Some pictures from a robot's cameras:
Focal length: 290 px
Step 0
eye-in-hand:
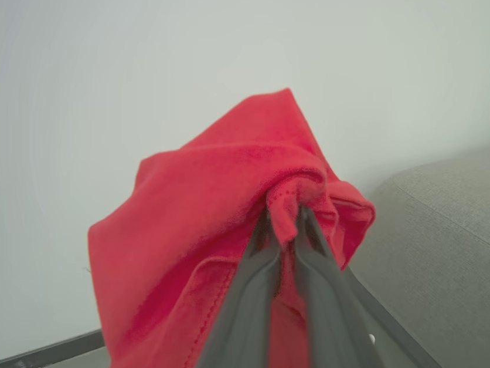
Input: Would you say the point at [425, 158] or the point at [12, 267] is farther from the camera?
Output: The point at [425, 158]
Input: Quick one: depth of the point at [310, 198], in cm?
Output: 9.7 cm
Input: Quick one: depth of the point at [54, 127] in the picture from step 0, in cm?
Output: 36.2 cm
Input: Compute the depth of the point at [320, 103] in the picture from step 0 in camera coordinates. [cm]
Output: 47.8 cm
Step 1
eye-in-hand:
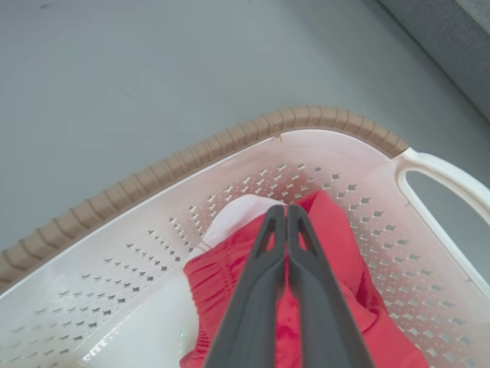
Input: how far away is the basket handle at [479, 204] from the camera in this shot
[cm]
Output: 12.1 cm
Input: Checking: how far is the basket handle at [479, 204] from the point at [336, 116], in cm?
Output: 8.1 cm
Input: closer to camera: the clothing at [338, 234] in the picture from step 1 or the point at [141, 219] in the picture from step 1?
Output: The point at [141, 219] in the picture from step 1
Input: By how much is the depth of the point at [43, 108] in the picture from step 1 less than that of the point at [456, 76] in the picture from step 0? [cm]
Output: 28.0 cm
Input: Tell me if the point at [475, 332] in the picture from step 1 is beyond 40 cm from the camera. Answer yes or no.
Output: No
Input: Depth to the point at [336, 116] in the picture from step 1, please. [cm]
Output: 13.5 cm
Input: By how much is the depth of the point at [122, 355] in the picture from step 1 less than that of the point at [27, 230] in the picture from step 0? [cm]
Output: 18.0 cm
